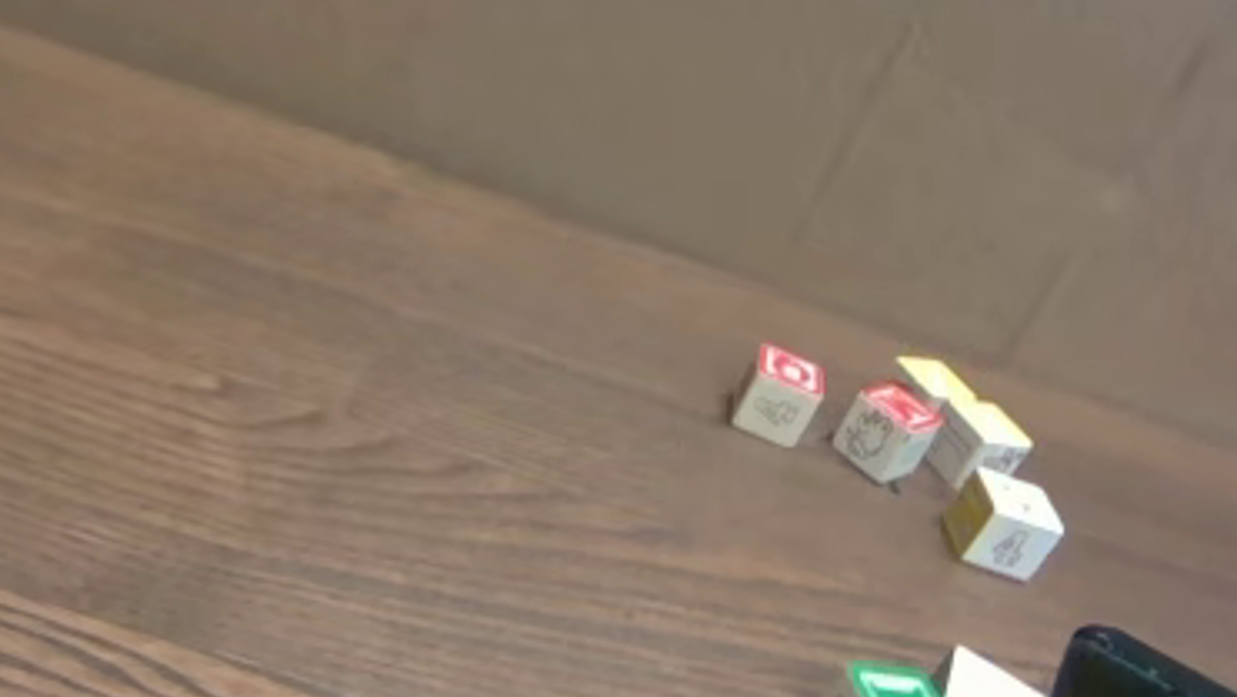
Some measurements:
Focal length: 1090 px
Question: To remove the white block at (1005, 528) from the shot by discarding one half, right or left, which half goes?
1: left
2: right
Answer: 2

Question: If a curtain were drawn across the photo starting from the left edge, would the pale block at (885, 431) be hidden before the centre is?
1: no
2: yes
Answer: 1

Question: If this photo were cut into a left photo and a right photo, which one, left or right, would the pale block at (885, 431) mostly fit into?
1: left
2: right
Answer: 2

